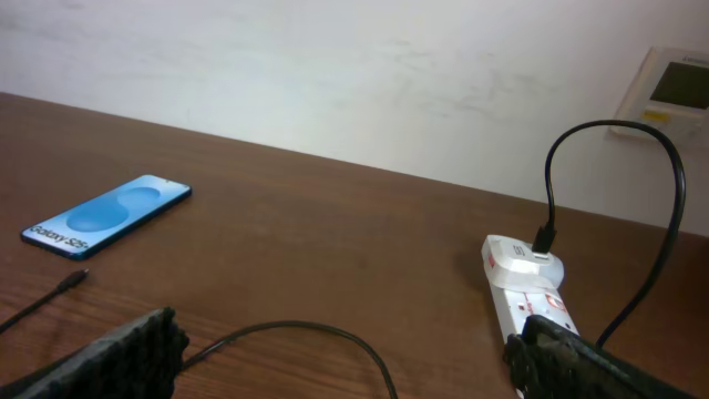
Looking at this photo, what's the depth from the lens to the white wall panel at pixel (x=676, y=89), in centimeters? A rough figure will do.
About 50 cm.

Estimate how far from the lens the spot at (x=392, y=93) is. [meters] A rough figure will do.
Around 0.57 m.

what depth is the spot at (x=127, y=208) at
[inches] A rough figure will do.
I'd say 16 in.

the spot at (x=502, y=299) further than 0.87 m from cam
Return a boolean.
False

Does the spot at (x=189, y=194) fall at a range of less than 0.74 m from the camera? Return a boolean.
True

